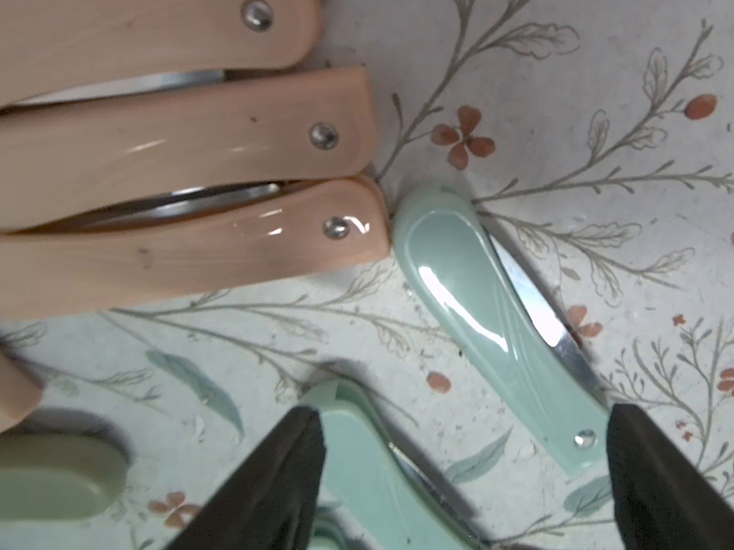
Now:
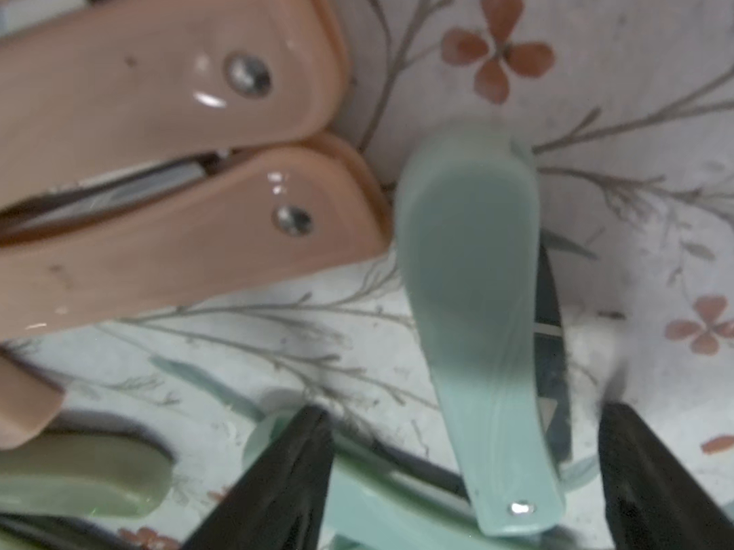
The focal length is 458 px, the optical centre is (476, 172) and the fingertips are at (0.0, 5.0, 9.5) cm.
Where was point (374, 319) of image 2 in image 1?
[351, 317]
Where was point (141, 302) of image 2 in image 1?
[192, 286]
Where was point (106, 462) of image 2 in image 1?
[69, 457]
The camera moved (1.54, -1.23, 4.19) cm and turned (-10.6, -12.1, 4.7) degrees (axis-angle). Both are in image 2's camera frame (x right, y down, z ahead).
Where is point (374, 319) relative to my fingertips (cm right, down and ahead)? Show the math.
Match in image 1: (351, 317)
Lens distortion: small
Corrected for the turn = (351, 317) rotated by (10.6, 12.1, -4.7) degrees = (462, 230)
Parallax in y = 230 - 319 = -89 px
Pixels from centre = 230 - 172 = 58 px
Depth = (focal length · move down - pixels from centre · move ahead) / parallax = (458 · (-1.23) - 58 · 4.19) / (-89) = (-563.34 - 243.02) / (-89) = -806.36 / (-89) = 9.1 cm
Right of the camera ≈ -2.0 cm
Down from the camera ≈ 2.7 cm
From the fingertips = (right, down, depth) - fingertips = (-2.0, 2.7, 9.1) - (0.0, 5.0, 9.5) = (-2.0, -2.3, -0.4) cm
Between the fingers? no
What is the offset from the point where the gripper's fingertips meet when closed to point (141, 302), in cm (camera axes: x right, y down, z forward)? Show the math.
Match in image 1: (192, 286)
Lens distortion: small
Corrected for the turn = (192, 286) rotated by (10.6, 12.1, -4.7) degrees = (324, 209)
Parallax in x = 324 - 141 = 183 px
Pixels from centre = 324 - 476 = -152 px
Depth = (focal length · move right - pixels from centre · move ahead) / parallax = (458 · 1.54 - (-152) · 4.19) / 183 = (705.32 - (-636.88)) / 183 = 1342.2 / 183 = 7.3 cm
Right of the camera = (x - centre x) · depth / focal length = (141 - 476) · 7.3 / 458 = -5.3 cm
Down from the camera = (y - centre y) · depth / focal length = (302 - 172) · 7.3 / 458 = 2.1 cm
From the fingertips = (right, down, depth) - fingertips = (-5.3, 2.1, 7.3) - (0.0, 5.0, 9.5) = (-5.3, -2.9, -2.2) cm
Between the fingers? no
